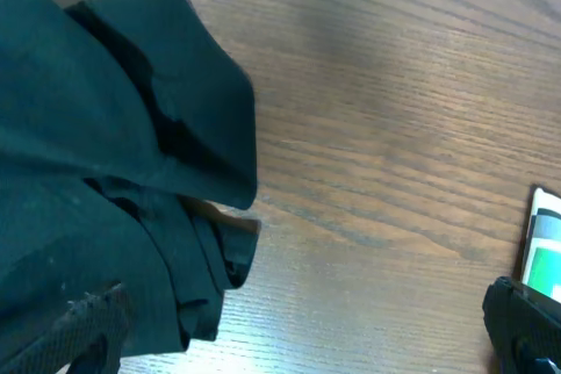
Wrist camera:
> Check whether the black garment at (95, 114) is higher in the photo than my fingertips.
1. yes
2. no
1.
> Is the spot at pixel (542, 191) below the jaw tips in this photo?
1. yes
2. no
2.
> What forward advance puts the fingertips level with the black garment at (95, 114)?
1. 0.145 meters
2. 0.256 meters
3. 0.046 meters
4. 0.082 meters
1.
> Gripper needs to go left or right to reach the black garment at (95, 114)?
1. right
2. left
2.
